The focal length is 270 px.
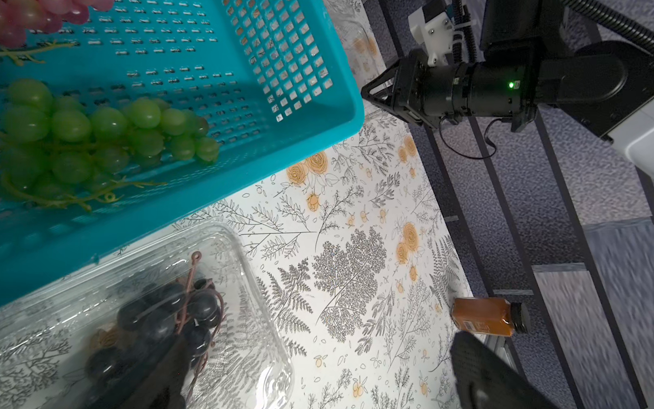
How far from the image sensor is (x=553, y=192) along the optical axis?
0.50 m

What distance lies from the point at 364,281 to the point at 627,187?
43.3cm

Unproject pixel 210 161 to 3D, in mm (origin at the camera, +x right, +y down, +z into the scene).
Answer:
(-99, -34, 225)

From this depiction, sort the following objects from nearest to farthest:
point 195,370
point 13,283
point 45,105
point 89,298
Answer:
point 13,283 → point 45,105 → point 89,298 → point 195,370

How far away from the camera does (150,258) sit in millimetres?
209

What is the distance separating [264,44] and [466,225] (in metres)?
0.54

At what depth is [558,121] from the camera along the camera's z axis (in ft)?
1.51

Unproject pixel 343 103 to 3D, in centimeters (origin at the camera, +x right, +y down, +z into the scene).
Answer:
(1.5, -9.0, 25.7)

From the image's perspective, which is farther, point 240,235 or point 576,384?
point 576,384

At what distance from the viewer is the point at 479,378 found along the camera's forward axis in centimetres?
8.3

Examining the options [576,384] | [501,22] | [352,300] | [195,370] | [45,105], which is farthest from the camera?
[576,384]

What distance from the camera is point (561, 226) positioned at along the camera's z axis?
0.51 m

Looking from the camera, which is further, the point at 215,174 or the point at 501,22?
the point at 501,22

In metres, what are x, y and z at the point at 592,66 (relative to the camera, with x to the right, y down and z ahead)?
(0.216, -0.106, 0.227)

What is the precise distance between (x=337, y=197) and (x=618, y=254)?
1.589 ft

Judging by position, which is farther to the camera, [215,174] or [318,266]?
[318,266]

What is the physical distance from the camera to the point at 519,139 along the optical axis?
19.73 inches

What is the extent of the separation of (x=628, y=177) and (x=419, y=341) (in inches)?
15.53

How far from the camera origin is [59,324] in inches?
6.61

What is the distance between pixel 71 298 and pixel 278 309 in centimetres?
16.1

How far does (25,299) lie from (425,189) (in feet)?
1.77

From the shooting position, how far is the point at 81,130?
153mm

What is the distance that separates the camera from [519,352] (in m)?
0.64
